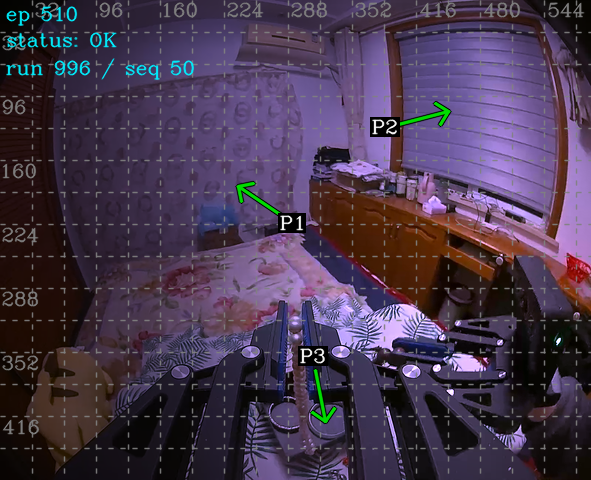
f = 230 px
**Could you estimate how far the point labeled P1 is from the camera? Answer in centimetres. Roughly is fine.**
200 centimeters.

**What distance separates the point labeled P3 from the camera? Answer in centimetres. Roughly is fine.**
27 centimeters.

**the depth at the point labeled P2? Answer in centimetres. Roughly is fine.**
118 centimeters.

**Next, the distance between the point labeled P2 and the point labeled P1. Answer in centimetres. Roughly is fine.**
193 centimeters.

